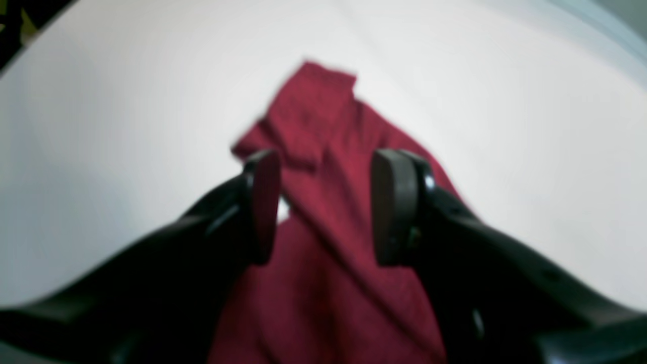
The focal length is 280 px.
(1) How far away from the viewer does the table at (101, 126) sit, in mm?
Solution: 193 millimetres
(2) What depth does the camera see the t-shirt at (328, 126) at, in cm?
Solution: 21.8 centimetres
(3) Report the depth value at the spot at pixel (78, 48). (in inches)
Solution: 8.4 inches
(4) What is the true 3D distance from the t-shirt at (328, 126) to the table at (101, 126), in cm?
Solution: 16.3 centimetres
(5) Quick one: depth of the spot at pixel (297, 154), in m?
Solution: 0.202 metres
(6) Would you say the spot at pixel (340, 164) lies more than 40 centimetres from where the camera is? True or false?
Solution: False
